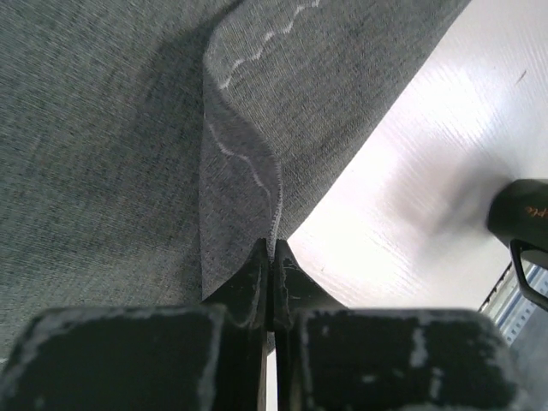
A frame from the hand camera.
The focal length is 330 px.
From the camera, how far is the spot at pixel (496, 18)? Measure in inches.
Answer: Roughly 9.4 in.
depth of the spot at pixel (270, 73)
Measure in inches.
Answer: Roughly 6.8 in.
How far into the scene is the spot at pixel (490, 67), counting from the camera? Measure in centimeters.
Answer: 25.3 cm from the camera.
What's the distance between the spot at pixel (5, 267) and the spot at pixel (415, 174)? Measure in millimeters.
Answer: Somewhere around 256 mm.
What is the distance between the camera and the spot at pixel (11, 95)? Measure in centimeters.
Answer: Depth: 12.9 cm.
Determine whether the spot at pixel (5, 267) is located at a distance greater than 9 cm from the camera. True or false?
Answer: True.
